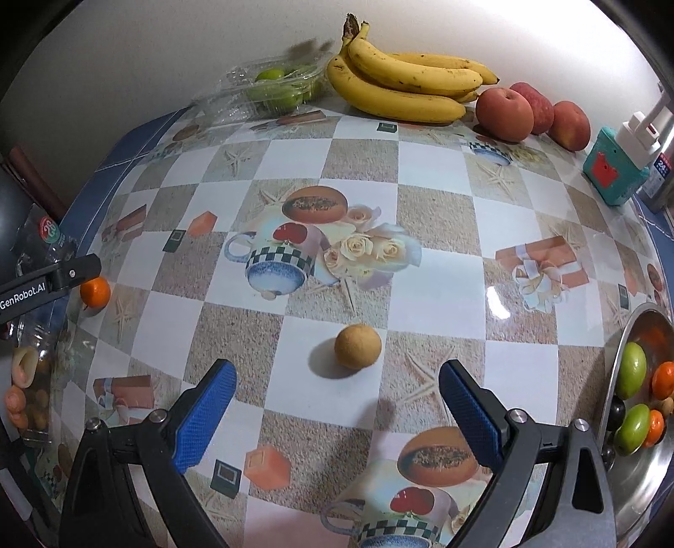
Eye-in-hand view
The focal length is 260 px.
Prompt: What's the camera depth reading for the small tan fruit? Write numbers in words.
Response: Five inches.

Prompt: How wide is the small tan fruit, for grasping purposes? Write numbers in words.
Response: One inch.

